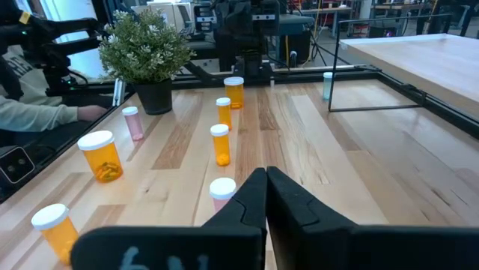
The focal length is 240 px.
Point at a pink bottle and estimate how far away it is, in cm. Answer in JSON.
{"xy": [130, 111], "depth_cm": 43.8}
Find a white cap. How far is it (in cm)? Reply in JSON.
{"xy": [52, 214], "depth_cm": 22.0}
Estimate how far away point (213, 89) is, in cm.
71.6
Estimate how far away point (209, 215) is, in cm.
29.2
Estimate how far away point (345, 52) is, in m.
0.437
